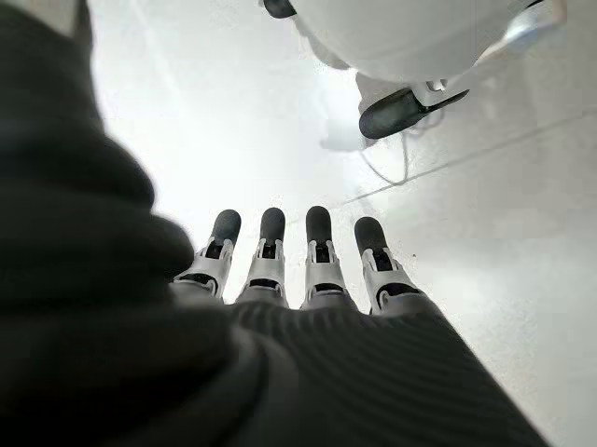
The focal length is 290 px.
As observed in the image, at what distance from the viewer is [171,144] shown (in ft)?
1.48

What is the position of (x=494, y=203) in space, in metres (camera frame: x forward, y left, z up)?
(0.408, -0.295, 0.004)

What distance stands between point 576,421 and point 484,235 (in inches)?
12.72

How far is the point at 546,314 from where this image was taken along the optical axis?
422 mm

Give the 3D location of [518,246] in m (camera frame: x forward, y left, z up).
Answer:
(0.413, -0.330, -0.056)

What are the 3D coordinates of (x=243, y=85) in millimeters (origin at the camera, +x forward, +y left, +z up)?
(423, 49, 174)

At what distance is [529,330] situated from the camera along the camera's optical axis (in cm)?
42.8

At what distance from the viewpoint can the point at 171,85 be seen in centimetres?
43.6

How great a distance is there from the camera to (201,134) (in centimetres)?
44.4

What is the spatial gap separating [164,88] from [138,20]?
9.6cm

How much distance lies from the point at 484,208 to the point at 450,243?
65 millimetres

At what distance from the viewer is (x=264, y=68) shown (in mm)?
414

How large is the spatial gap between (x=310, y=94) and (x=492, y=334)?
1.429ft

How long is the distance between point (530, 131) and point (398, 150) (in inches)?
6.29

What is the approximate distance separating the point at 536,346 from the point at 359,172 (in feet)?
1.17

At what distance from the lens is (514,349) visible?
435 mm

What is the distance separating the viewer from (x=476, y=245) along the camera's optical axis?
0.42m

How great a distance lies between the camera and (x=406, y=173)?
41.6 centimetres
